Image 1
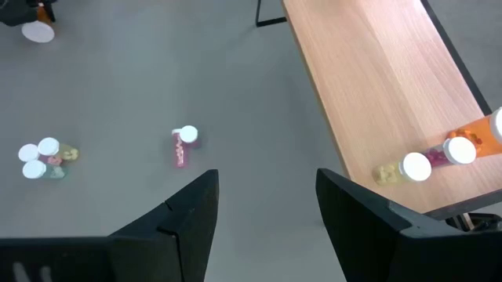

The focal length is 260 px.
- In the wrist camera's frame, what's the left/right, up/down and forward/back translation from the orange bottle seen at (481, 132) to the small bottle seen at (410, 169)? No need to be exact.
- Left 9 centimetres, down 4 centimetres, back 3 centimetres
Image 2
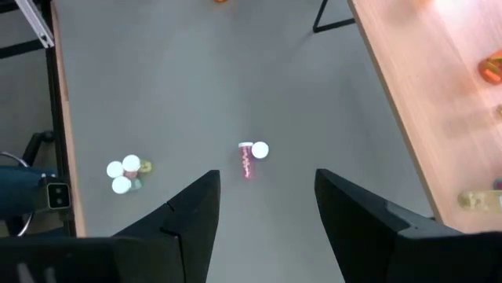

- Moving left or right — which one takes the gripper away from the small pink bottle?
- Right
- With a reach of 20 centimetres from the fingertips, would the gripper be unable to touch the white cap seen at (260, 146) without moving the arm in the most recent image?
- Yes
